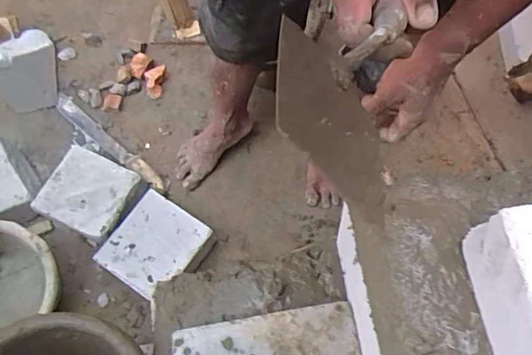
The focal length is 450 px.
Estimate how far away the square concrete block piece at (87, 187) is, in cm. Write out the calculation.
Edges: (112, 161), (65, 226)
Physical size ≈ 18.5 cm
Apparent size = √((112 − 65)² + (226 − 161)²) = 80 px
Distance = focal length × physical size / apparent size = 450 × 18.5 / 80 = 104.1 cm
